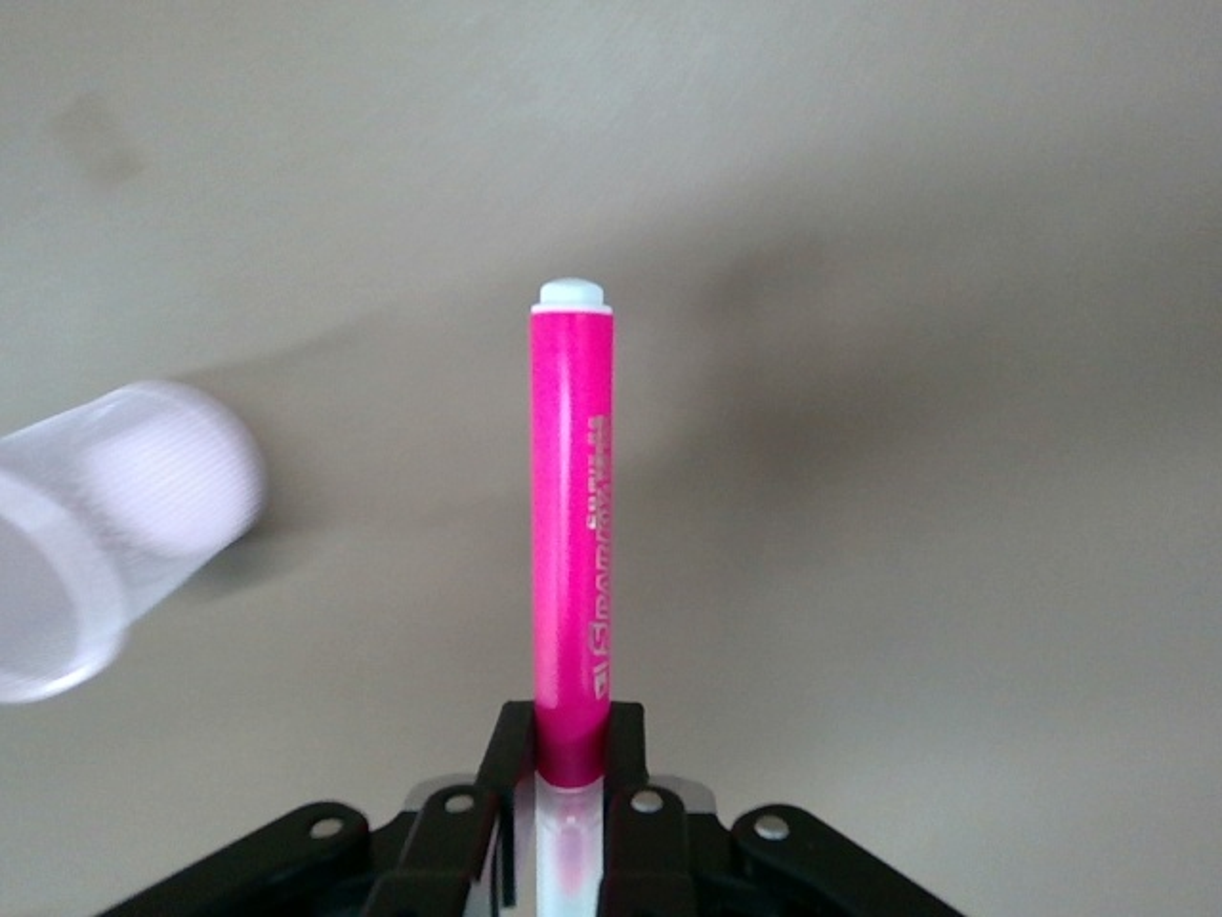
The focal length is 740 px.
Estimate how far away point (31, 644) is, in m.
0.237
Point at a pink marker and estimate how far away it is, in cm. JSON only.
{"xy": [569, 319], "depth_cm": 12.1}
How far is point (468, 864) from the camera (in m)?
0.102
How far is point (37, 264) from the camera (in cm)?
29.2
